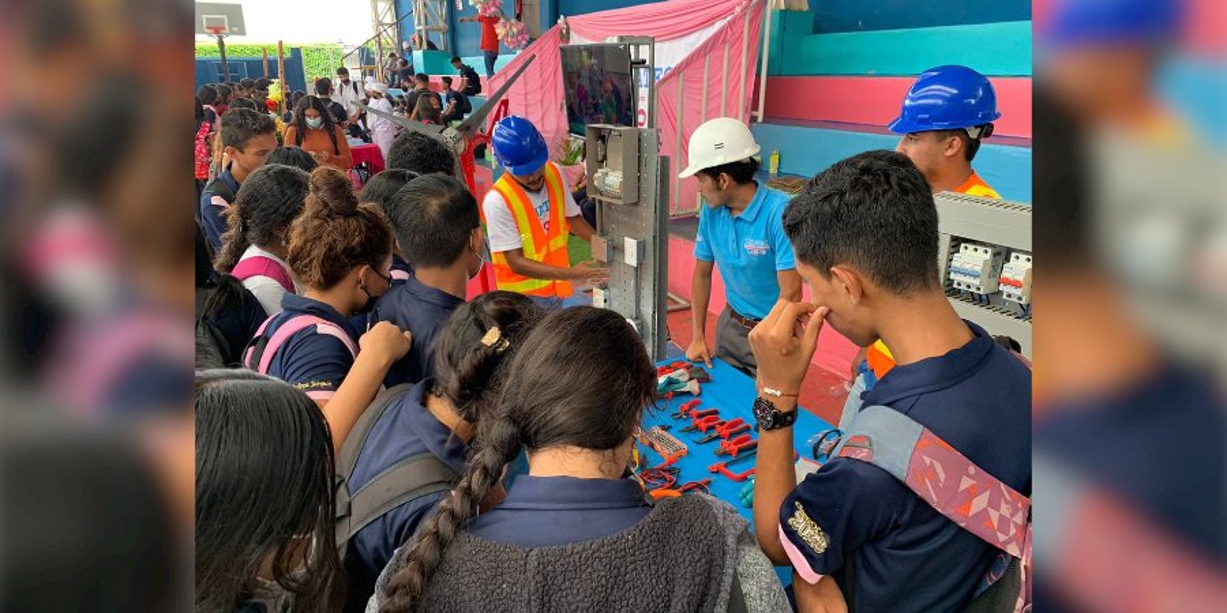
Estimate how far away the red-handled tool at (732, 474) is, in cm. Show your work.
Edge pixels: (708, 467), (752, 475)
True size parallel to the image plane ≈ 11.9 cm
Apparent size = √((752 − 708)² + (475 − 467)²) = 45 px
Focal length ≈ 720 px
Depth = focal length × true size / apparent size = 720 × 11.9 / 45 = 190.4 cm
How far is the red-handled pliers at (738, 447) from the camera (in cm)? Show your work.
Edge pixels: (715, 453), (756, 440)
True size parallel to the image plane ≈ 12.0 cm
Apparent size = √((756 − 715)² + (453 − 440)²) = 43 px
Depth = focal length × true size / apparent size = 720 × 12.0 / 43 = 200.9 cm
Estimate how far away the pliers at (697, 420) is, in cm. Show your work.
Edge pixels: (679, 429), (719, 421)
True size parallel to the image plane ≈ 12.1 cm
Apparent size = √((719 − 679)² + (429 − 421)²) = 41 px
Depth = focal length × true size / apparent size = 720 × 12.1 / 41 = 212.5 cm
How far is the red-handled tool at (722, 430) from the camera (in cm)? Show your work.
Edge pixels: (694, 441), (744, 422)
True size parallel to the image plane ≈ 15.8 cm
Apparent size = √((744 − 694)² + (441 − 422)²) = 53 px
Depth = focal length × true size / apparent size = 720 × 15.8 / 53 = 214.6 cm
